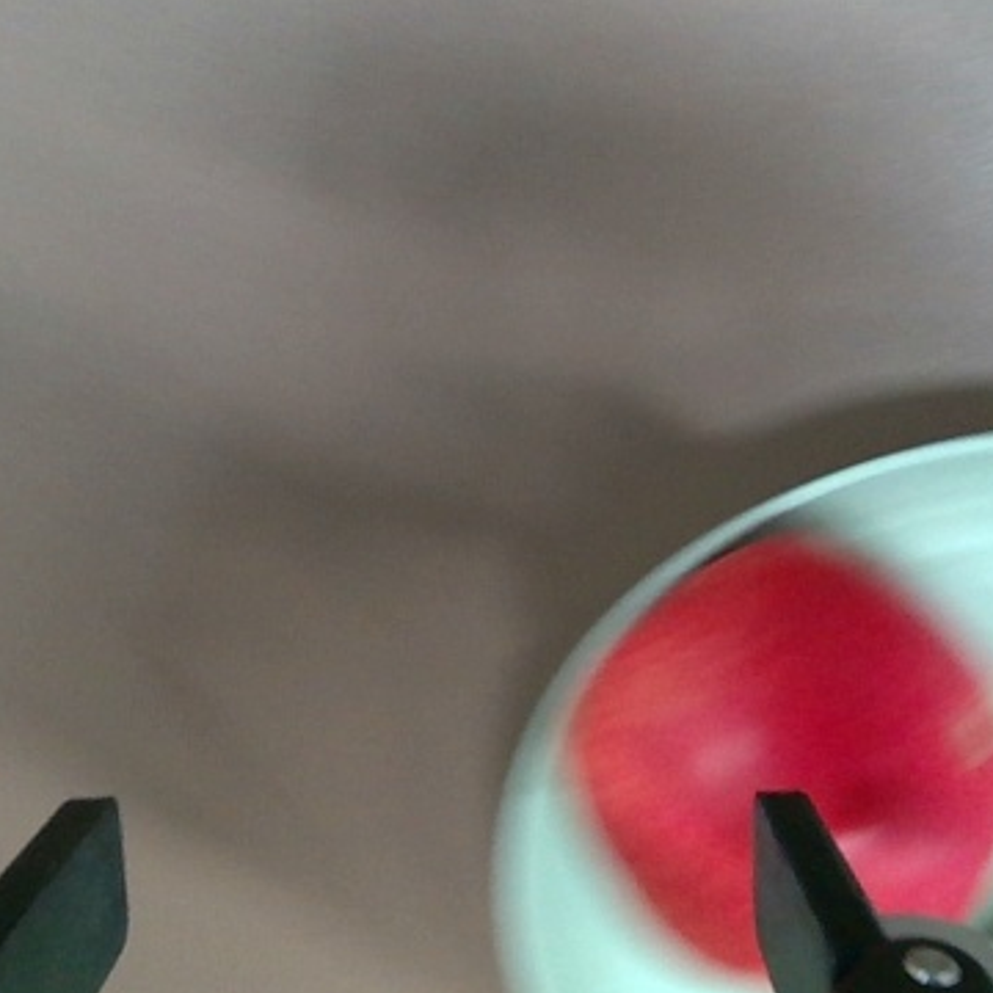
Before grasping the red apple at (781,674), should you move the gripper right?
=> Yes.
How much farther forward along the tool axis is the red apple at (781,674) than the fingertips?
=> Approximately 3 cm.
